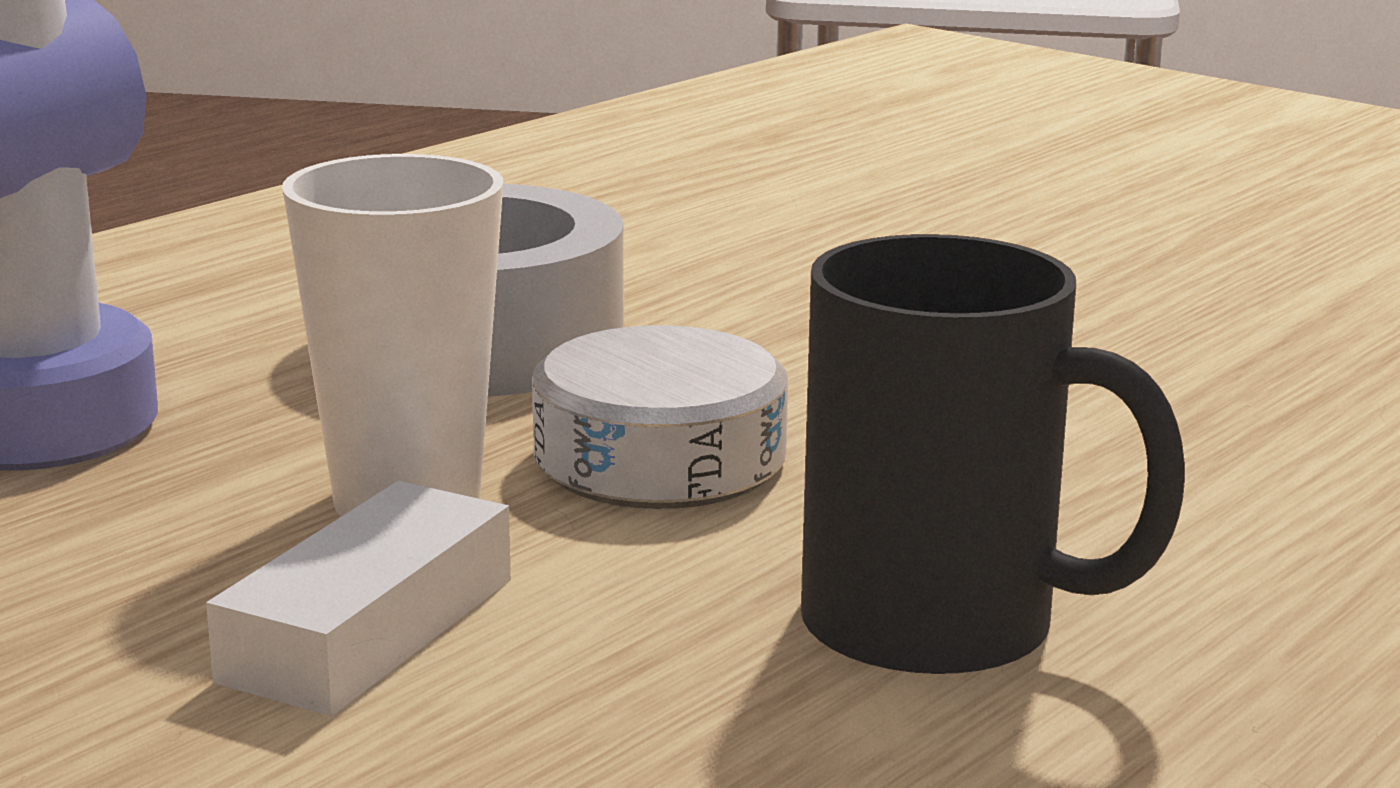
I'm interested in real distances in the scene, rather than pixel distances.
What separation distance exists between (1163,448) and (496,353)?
289 millimetres

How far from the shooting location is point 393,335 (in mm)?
648

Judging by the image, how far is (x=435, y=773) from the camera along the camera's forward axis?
546mm

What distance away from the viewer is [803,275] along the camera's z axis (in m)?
0.92

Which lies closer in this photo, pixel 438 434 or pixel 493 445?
pixel 438 434

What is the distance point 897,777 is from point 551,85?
10.531 feet

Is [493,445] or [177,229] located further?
[177,229]

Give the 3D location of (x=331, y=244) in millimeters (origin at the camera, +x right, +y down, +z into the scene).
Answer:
(-109, -44, 639)

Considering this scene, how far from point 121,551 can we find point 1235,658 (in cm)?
33.3

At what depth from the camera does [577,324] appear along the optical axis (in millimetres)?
794

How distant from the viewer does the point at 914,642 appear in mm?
594

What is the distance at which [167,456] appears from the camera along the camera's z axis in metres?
0.73

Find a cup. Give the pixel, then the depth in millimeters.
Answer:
(398, 316), 646 millimeters

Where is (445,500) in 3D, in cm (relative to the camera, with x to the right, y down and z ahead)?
(-7.5, 3.2, 64.2)

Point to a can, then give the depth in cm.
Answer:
[660, 416], 68.2 cm

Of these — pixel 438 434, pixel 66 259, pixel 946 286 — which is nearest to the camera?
pixel 946 286

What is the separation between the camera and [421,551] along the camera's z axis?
0.61 metres

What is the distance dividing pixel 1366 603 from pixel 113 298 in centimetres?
50.9

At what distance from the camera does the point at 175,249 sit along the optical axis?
0.94m
